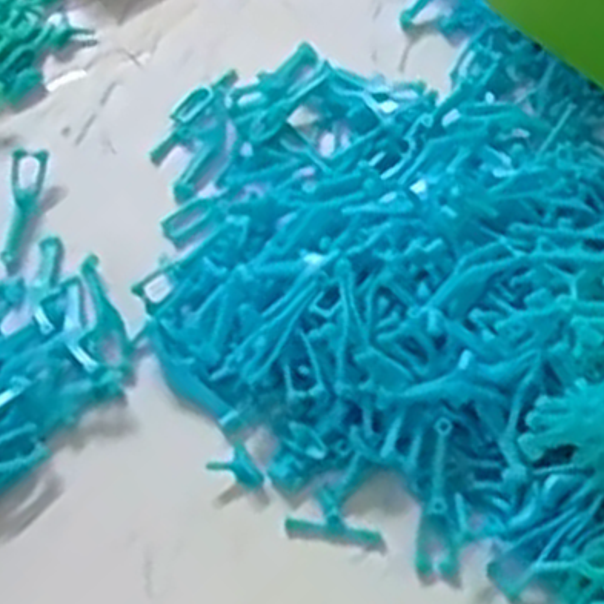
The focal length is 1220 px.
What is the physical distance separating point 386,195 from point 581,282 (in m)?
0.086

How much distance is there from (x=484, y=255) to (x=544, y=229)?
31 mm

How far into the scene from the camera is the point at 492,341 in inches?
16.99

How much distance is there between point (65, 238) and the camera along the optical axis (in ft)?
1.590

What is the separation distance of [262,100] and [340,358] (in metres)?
0.136

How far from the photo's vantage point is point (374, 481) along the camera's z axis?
44.2cm

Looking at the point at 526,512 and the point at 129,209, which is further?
the point at 129,209

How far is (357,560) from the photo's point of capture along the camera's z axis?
428mm

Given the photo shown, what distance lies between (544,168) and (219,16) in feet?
0.555

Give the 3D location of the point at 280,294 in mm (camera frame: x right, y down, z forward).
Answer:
(-8, -3, 456)

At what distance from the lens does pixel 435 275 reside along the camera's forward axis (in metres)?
0.458

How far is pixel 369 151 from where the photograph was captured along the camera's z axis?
1.644 ft

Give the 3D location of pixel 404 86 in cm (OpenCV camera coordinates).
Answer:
(4.5, -9.3, 52.0)

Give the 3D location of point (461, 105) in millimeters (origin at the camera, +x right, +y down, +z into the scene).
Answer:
(69, -84, 516)

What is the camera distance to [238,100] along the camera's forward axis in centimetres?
51.5

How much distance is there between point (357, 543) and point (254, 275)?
4.07 inches

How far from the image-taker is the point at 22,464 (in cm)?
43.6

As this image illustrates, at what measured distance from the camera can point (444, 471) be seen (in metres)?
0.436

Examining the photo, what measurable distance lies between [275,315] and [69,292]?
0.082 metres
